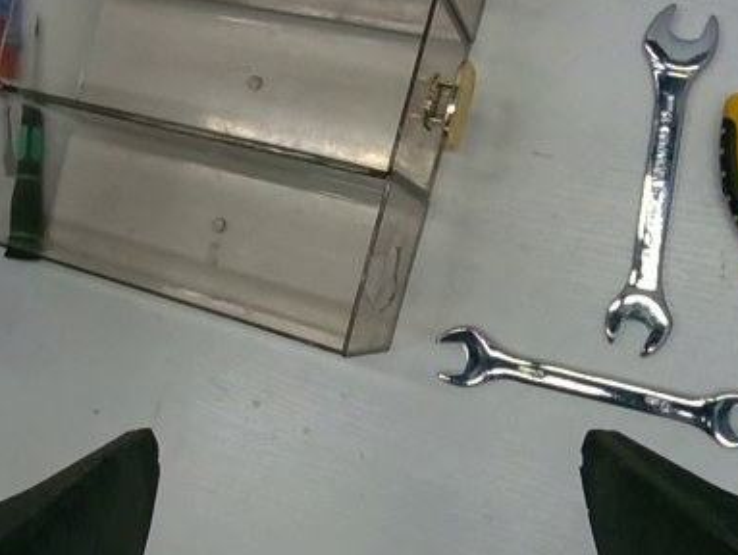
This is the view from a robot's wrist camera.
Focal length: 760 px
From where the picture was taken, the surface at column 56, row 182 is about 0.45 m away.
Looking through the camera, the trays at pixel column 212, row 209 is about 0.41 m away.
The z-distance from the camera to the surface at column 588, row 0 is 0.36 m.
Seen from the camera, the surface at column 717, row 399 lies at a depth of 0.33 m.
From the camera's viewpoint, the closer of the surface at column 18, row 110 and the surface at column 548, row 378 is the surface at column 548, row 378.
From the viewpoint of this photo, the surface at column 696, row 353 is 0.33 m away.
